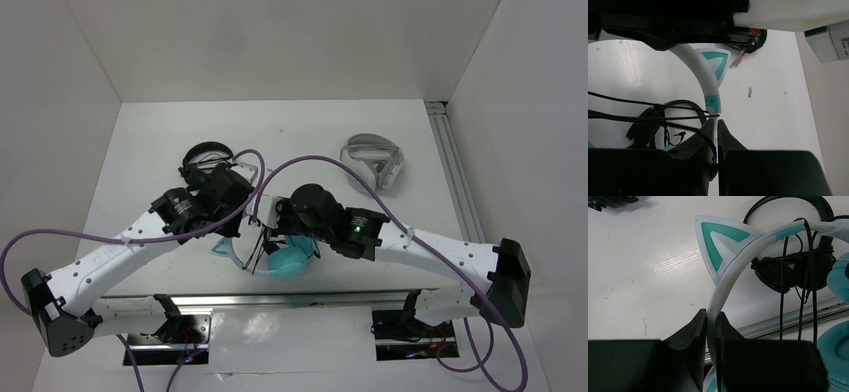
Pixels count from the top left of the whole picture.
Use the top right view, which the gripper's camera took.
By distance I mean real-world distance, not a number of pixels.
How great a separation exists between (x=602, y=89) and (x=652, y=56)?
0.361 ft

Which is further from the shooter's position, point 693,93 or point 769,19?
point 693,93

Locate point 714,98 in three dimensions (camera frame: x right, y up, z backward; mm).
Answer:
(-9, -2, -201)

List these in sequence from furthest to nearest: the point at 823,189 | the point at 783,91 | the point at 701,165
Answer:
the point at 783,91 > the point at 701,165 > the point at 823,189

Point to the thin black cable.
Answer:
(712, 149)

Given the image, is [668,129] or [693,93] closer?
[668,129]

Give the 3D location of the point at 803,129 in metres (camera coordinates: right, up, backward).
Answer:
(0.298, -0.120, -0.581)

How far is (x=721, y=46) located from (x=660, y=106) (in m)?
0.23

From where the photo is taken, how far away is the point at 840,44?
77mm

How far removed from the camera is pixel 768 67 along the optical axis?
51.0 cm

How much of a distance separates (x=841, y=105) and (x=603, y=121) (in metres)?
0.69

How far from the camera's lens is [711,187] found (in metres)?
0.37

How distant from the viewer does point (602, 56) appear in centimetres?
28.6

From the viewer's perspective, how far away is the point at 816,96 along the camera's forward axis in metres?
0.62

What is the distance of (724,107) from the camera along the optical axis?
0.41 m

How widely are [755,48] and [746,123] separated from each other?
0.688 ft

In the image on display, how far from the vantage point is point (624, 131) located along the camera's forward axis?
293mm

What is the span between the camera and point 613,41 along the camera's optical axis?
0.967 feet

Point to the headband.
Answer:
(704, 77)
